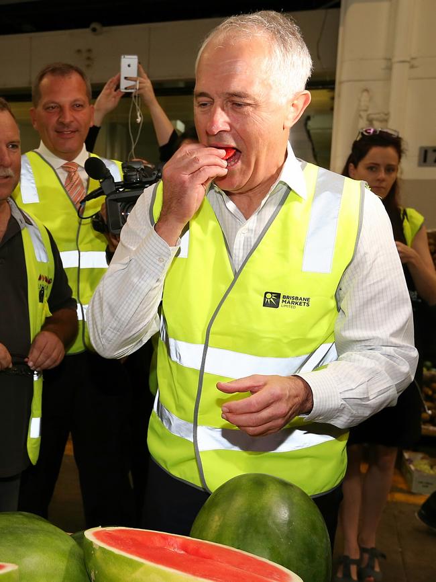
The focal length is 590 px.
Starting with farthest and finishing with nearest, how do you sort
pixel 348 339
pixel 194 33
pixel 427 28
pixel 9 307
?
pixel 194 33 → pixel 427 28 → pixel 9 307 → pixel 348 339

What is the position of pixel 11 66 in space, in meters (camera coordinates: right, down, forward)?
(-2.34, -2.53, 6.64)

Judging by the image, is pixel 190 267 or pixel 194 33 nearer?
pixel 190 267

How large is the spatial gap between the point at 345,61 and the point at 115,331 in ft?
14.5

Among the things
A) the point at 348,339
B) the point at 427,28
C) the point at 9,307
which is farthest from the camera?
the point at 427,28

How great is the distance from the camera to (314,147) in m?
6.21

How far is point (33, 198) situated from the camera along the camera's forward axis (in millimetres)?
2516

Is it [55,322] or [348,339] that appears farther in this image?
[55,322]

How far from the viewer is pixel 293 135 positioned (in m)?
6.25

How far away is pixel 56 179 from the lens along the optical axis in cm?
255

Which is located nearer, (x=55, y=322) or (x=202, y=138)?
(x=202, y=138)

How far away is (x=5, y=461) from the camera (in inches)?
72.1

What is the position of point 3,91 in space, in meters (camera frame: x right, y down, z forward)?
(-2.49, -2.32, 6.80)

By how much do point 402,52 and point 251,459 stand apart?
4466 millimetres

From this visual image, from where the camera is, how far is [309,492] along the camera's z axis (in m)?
1.30

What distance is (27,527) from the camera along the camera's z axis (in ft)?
2.32

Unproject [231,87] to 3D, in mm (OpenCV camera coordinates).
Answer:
(28, -430, 1242)

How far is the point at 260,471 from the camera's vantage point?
4.13 ft

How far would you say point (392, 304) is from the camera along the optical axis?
126 cm

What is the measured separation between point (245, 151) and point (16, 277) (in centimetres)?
100

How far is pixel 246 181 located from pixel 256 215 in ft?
0.26

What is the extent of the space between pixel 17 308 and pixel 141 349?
0.96 m

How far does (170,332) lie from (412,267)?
1.59 m
